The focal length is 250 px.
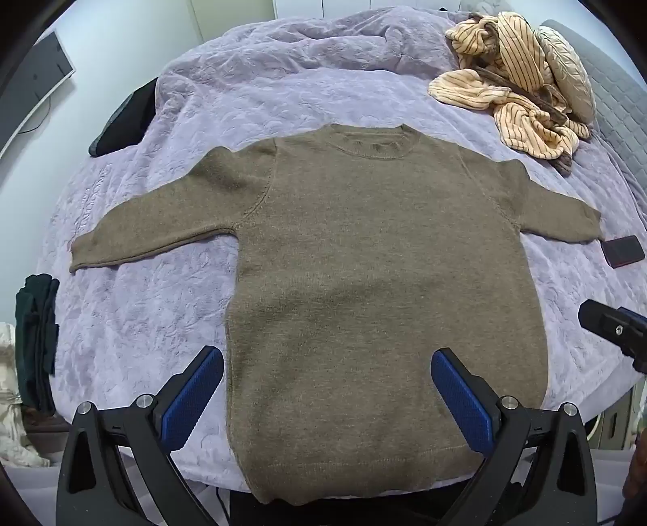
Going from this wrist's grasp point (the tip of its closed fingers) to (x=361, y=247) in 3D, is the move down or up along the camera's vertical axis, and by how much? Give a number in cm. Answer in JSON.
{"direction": "up", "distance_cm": 7.0}

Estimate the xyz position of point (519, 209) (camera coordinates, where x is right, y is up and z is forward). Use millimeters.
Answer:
(338, 115, 326)

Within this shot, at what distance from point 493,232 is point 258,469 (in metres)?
0.437

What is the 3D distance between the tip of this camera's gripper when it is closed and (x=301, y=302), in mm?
137

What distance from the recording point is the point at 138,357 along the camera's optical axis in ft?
0.818

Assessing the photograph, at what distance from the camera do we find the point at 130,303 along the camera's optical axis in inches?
11.08

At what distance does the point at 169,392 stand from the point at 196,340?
8.47 inches

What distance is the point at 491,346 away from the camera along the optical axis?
23.7cm

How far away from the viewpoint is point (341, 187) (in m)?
0.342

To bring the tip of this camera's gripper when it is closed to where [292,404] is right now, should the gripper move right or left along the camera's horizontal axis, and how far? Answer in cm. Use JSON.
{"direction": "left", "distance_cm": 3.3}

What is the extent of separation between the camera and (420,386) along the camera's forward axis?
228 mm

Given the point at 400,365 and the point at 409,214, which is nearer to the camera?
the point at 400,365

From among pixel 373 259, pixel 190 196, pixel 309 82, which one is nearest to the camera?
pixel 373 259

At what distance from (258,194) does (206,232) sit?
0.093m

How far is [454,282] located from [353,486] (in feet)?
0.869

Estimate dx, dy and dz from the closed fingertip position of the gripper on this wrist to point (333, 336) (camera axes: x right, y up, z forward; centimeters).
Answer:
(0.9, -2.9, 12.8)

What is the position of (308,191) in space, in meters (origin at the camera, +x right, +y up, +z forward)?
(-0.024, 0.121, 0.342)

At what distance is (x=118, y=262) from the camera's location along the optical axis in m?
0.307

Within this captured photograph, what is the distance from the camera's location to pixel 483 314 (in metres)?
0.257

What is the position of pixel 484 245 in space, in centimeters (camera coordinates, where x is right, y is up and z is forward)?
(22.4, 4.3, 30.0)

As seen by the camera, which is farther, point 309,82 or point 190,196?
point 309,82

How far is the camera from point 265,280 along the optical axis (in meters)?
0.288

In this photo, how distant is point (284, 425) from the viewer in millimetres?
220

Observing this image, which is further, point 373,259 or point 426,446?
point 373,259

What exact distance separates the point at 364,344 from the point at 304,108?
0.448 metres

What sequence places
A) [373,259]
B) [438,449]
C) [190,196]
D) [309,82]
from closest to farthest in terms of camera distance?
[438,449] < [373,259] < [190,196] < [309,82]

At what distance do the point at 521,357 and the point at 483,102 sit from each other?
606 mm
